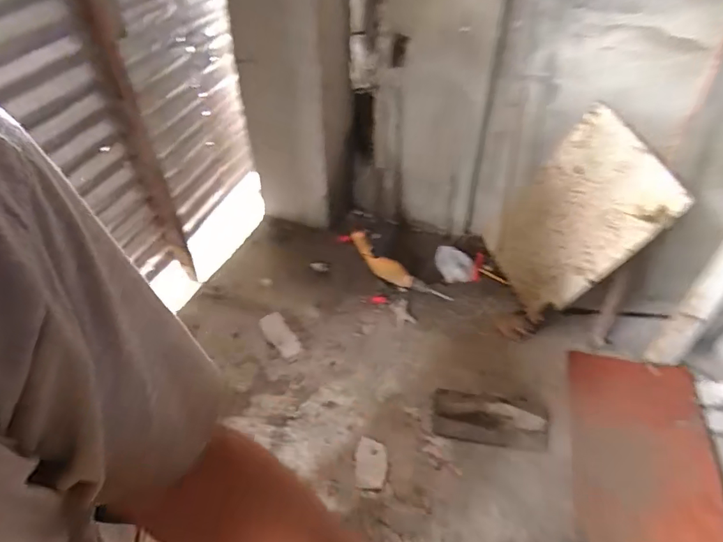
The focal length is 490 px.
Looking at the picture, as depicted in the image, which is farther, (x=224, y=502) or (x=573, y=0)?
(x=573, y=0)

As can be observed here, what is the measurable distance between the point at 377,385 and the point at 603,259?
0.760 metres

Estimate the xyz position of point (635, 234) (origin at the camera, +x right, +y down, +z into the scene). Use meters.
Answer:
(0.761, -0.100, 1.305)

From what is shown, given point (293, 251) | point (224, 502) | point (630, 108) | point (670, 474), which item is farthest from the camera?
point (293, 251)

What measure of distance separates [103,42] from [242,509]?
1.218 meters

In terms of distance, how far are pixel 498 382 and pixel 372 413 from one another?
400mm

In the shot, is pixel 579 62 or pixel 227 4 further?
pixel 227 4

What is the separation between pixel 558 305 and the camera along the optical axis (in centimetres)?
153.5

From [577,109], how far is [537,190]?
0.934 ft

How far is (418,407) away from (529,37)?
1099 mm

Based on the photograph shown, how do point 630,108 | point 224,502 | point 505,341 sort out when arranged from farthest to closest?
1. point 505,341
2. point 630,108
3. point 224,502

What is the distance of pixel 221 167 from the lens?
5.813ft

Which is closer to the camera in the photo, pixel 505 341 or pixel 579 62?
pixel 579 62

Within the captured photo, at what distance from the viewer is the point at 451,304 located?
1686 mm

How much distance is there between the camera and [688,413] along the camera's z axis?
53.12 inches

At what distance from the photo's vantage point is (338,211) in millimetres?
2071

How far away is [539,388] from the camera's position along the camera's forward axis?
148.0 cm

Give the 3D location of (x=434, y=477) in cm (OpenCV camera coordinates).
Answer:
(19.5, 54.6, 128.3)

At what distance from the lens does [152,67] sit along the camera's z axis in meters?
1.475

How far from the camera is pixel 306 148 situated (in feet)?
5.723

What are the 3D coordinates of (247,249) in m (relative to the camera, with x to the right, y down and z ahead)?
(-0.417, -0.079, 1.847)

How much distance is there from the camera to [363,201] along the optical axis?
6.546 feet

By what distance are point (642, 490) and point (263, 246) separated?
1.428m
